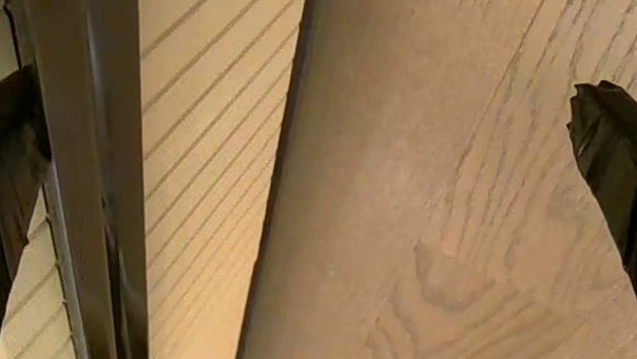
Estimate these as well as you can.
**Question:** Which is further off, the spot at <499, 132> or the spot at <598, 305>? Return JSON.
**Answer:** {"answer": "spot at <598, 305>"}

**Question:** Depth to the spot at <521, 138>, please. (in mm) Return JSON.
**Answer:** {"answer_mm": 411}

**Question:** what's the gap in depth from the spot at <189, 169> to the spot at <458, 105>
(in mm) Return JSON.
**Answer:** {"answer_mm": 163}

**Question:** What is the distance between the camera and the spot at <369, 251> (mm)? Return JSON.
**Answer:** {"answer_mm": 547}

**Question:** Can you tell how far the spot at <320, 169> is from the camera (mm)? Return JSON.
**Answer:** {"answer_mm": 505}

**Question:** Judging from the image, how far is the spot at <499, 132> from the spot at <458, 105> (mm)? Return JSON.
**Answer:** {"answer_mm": 29}

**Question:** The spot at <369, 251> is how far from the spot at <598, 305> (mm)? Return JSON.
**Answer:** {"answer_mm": 162}

